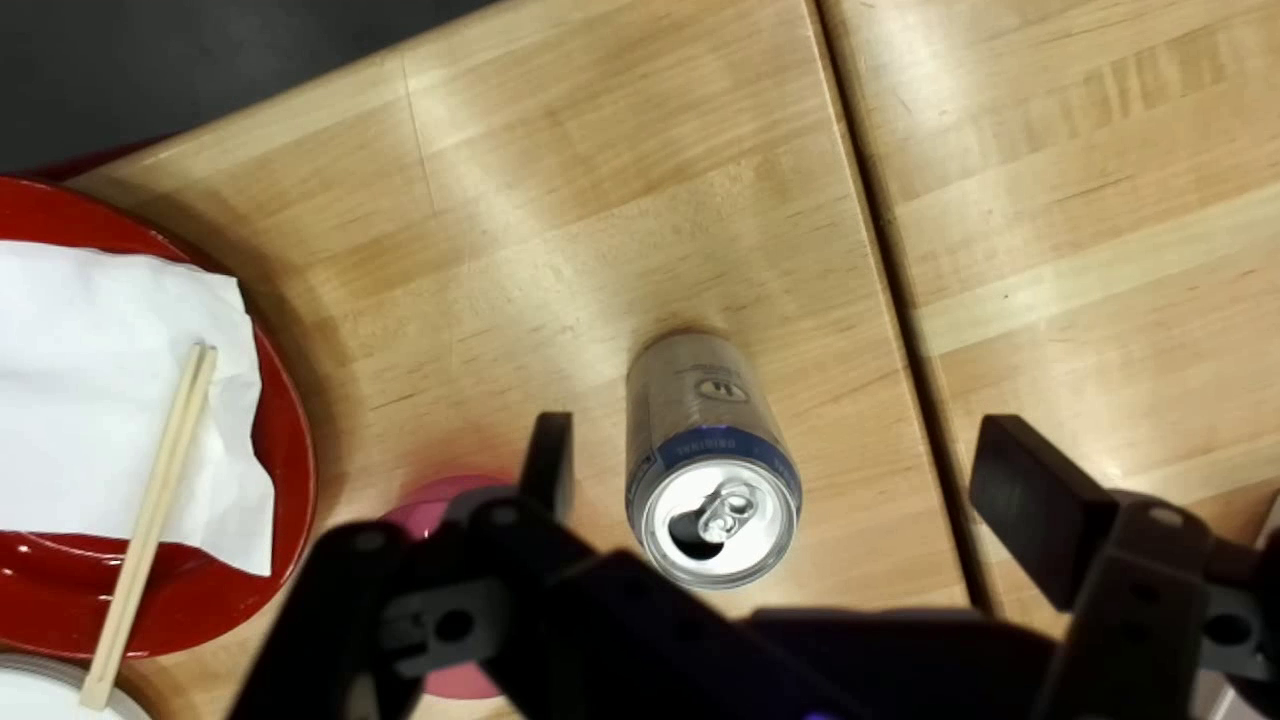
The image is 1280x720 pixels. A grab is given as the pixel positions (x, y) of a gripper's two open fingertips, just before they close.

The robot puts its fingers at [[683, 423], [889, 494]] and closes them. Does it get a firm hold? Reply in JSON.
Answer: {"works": false, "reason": "finger_hits_object"}

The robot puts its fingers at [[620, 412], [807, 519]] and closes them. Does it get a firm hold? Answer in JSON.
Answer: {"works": true}

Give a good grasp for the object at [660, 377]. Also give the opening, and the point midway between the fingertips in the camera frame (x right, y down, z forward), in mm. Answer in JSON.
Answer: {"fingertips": [[601, 491], [816, 443]], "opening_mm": 86, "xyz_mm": [26, 42, 286]}

